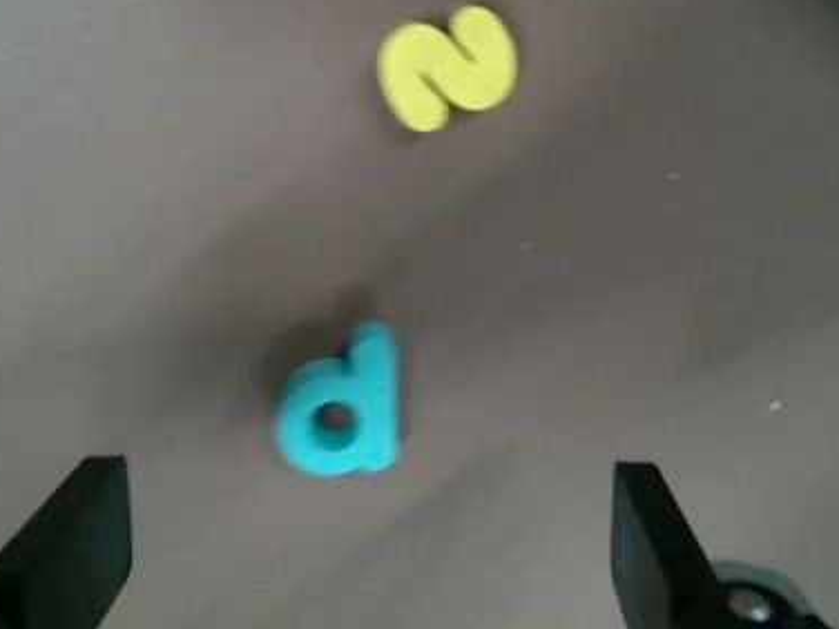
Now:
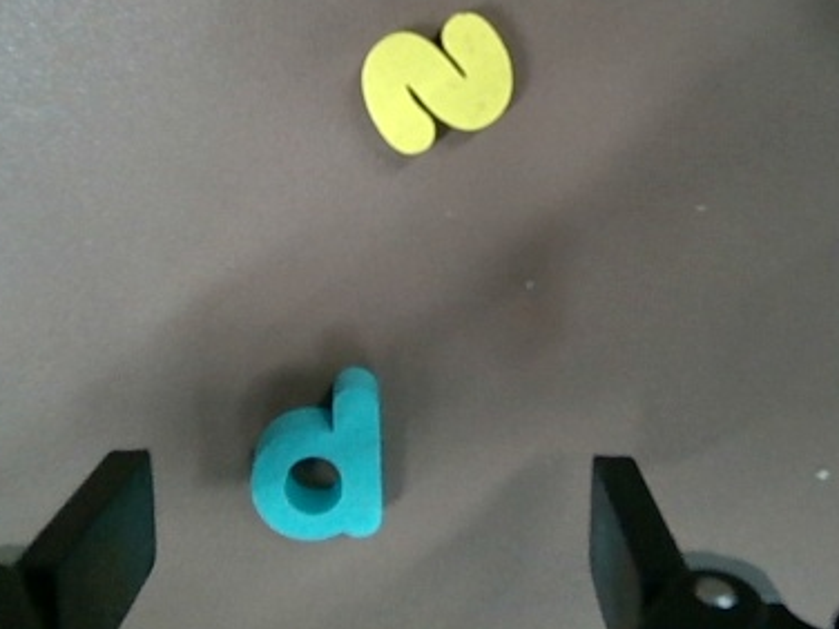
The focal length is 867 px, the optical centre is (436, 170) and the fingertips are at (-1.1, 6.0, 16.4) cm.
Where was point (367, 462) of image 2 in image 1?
[381, 405]
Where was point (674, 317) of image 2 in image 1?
[652, 273]
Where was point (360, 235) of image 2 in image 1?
[376, 203]
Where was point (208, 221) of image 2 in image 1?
[238, 192]
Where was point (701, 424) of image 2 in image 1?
[673, 366]
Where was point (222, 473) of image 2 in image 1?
[249, 414]
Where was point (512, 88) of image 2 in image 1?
[515, 73]
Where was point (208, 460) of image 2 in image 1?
[238, 402]
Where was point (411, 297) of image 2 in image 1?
[422, 258]
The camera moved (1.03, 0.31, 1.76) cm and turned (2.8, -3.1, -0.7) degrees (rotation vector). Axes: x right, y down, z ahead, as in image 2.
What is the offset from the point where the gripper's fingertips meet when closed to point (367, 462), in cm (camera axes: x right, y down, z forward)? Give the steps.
Match in image 1: (381, 405)
Lens distortion: small
With the camera's turn undone = (381, 405) rotated by (-2.8, 3.1, 0.7) degrees = (424, 450)
Parallax in x = 424 − 367 = 57 px
Pixels from centre = 424 − 436 = -12 px
Depth = (focal length × move right − pixels from centre × move ahead) ÷ parallax = (867 × 1.03 − (-12) × 1.76) ÷ 57 = (893.01 − (-21.12)) ÷ 57 = 914.13 ÷ 57 = 16.0 cm
Right of the camera = (x − centre x) × depth ÷ focal length = (367 − 436) × 16.0 ÷ 867 = -1.3 cm
Down from the camera = (y − centre y) × depth ÷ focal length = (462 − 170) × 16.0 ÷ 867 = 5.4 cm
Offset = (right, down, depth) − fingertips = (-1.3, 5.4, 16.0) − (-1.1, 6.0, 16.4) = (-0.2, -0.6, -0.4) cm
Is that point where the fingertips would close? yes
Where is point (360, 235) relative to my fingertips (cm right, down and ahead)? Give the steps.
Match in image 1: (376, 203)
Lens distortion: small
With the camera's turn undone = (376, 203) rotated by (-2.8, 3.1, 0.7) degrees = (422, 245)
Parallax in x = 422 − 360 = 62 px
Pixels from centre = 422 − 436 = -14 px
Depth = (focal length × move right − pixels from centre × move ahead) ÷ parallax = (867 × 1.03 − (-14) × 1.76) ÷ 62 = (893.01 − (-24.64)) ÷ 62 = 917.65 ÷ 62 = 14.8 cm
Right of the camera = (x − centre x) × depth ÷ focal length = (360 − 436) × 14.8 ÷ 867 = -1.3 cm
Down from the camera = (y − centre y) × depth ÷ focal length = (235 − 170) × 14.8 ÷ 867 = 1.1 cm
Offset = (right, down, depth) − fingertips = (-1.3, 1.1, 14.8) − (-1.1, 6.0, 16.4) = (-0.2, -4.9, -1.6) cm
Is that point where the fingertips would close? no
